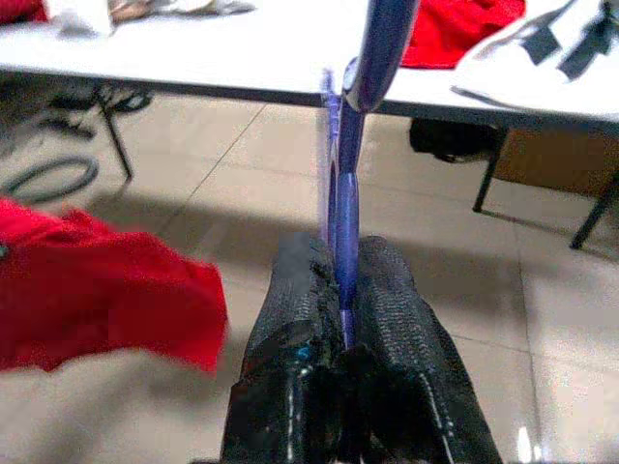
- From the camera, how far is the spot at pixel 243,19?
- Around 56.8 centimeters.
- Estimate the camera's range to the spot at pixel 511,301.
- About 100.5 centimeters.
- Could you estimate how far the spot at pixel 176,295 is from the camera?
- Roughly 33.3 centimeters.
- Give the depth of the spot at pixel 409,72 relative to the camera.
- 38.9 centimeters or so.
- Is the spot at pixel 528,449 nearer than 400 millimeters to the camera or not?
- no
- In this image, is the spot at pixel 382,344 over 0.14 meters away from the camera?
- no
